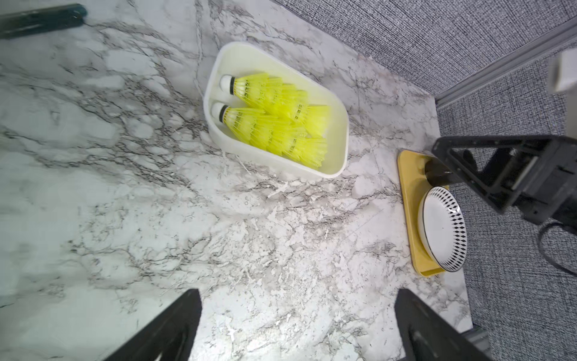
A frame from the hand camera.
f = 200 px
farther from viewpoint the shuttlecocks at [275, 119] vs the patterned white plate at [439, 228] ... The patterned white plate.
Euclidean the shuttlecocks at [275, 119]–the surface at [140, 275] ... 273 mm.
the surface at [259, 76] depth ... 333 mm.
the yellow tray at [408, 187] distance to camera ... 537 mm.
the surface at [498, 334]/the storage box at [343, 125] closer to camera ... The storage box at [343, 125].
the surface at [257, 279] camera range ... 311 mm.
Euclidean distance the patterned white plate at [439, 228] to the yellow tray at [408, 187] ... 144 mm.
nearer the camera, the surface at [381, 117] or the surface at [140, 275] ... The surface at [140, 275].
